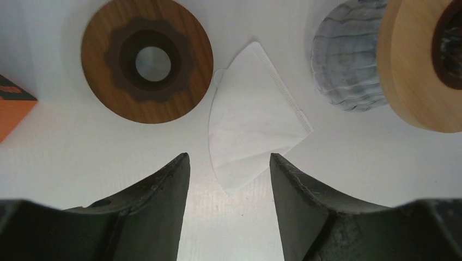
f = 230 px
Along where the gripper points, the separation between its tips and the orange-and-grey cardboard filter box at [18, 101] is 0.041 metres.
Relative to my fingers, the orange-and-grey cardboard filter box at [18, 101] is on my left.
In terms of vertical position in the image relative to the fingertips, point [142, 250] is further down.
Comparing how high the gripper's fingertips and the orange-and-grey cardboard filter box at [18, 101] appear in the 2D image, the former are lower.
